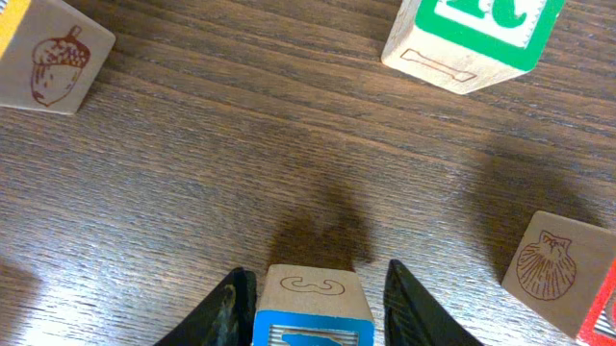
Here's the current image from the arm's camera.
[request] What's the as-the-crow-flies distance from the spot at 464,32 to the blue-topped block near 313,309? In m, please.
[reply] 0.076 m
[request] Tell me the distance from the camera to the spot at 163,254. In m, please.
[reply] 0.109 m
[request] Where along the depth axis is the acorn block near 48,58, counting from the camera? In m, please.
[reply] 0.083 m
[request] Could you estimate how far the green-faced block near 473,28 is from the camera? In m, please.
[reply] 0.071 m
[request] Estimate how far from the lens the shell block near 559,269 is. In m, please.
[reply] 0.087 m
